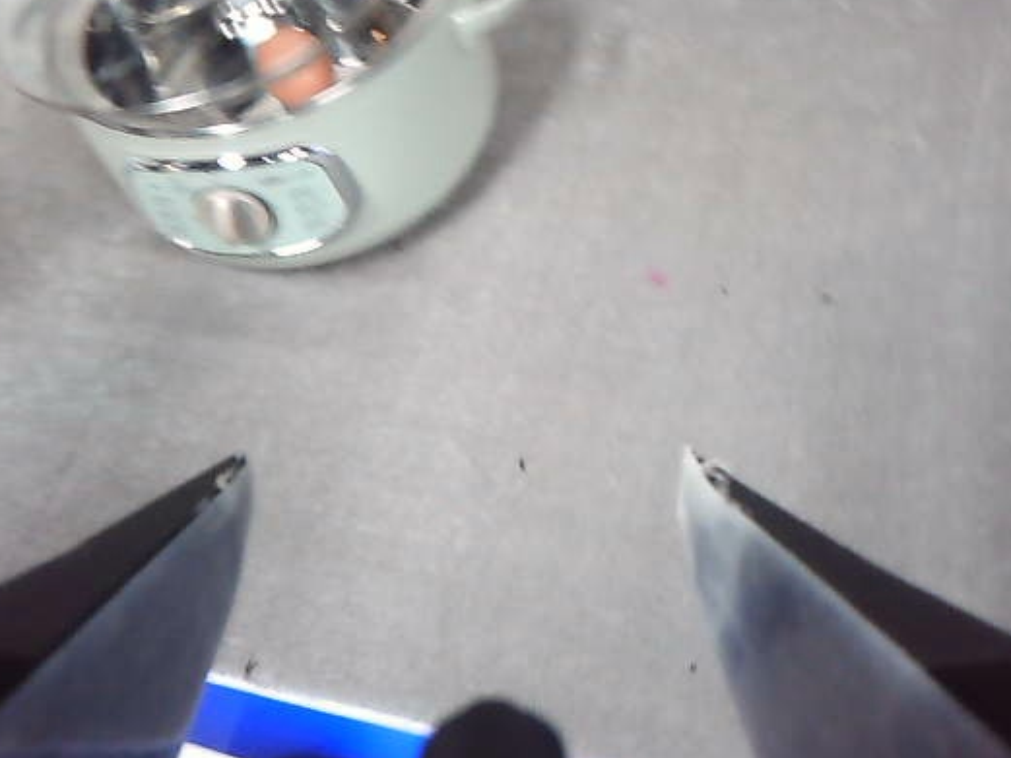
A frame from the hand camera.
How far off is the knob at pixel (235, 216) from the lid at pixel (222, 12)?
16.4 cm
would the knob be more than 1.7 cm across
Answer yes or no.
yes
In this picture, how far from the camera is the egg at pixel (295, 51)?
54.3 cm
